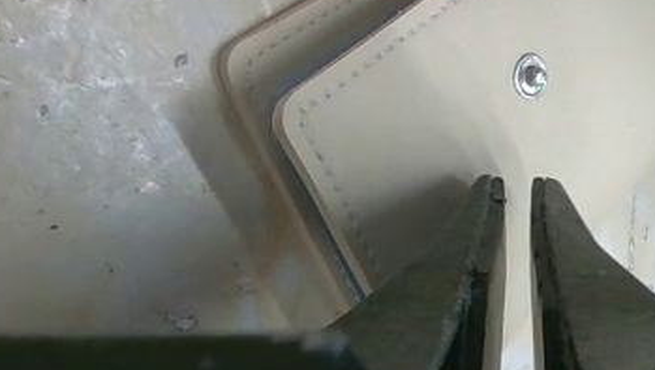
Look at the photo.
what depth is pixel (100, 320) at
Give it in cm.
Roughly 12.9 cm.
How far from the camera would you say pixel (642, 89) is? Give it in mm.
Approximately 184 mm.
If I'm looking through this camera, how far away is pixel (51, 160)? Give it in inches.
Roughly 4.8 in from the viewpoint.
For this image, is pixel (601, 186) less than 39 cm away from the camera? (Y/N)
Y
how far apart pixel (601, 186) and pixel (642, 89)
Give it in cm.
It comes to 2.7 cm.
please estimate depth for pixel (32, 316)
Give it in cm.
Roughly 12.3 cm.
